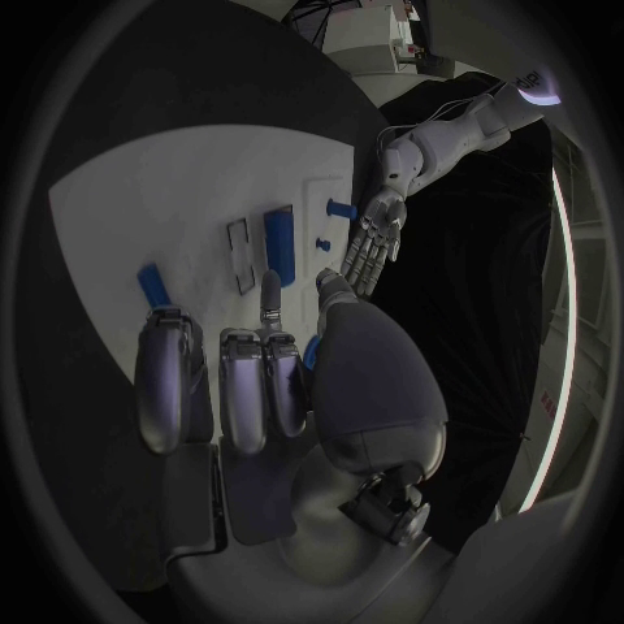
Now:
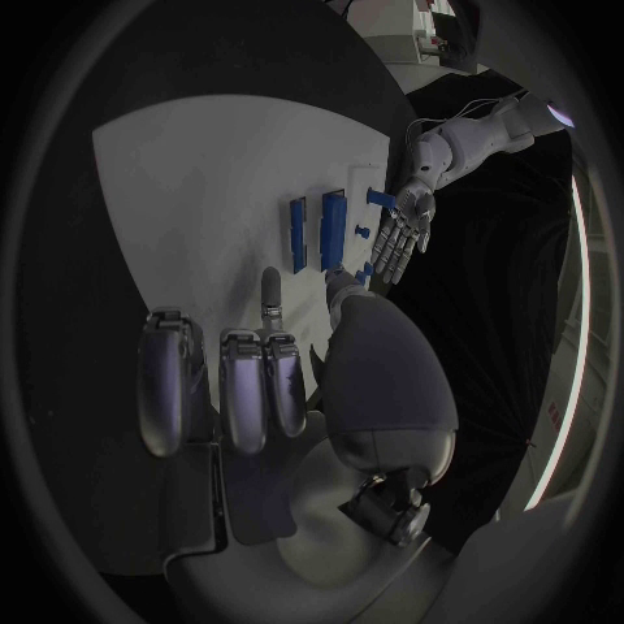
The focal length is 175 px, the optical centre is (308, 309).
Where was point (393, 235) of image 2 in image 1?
[364, 246]
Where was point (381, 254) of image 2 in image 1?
[353, 265]
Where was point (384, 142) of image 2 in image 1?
[346, 152]
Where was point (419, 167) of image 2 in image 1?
[387, 175]
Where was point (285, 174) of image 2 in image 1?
[226, 197]
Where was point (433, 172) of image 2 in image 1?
[403, 178]
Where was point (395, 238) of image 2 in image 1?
[367, 248]
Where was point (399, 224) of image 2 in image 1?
[371, 234]
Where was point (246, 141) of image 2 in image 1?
[182, 171]
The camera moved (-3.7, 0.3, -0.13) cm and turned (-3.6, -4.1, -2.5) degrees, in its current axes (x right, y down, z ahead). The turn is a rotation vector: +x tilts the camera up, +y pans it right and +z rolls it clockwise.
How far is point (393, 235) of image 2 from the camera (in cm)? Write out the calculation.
Match in image 1: (364, 246)
Lens distortion: too large to triangulate
Estimated depth ≈ 32.9 cm
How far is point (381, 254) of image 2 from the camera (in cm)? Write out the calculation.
Match in image 1: (353, 265)
Lens distortion: too large to triangulate
Estimated depth ≈ 34.8 cm
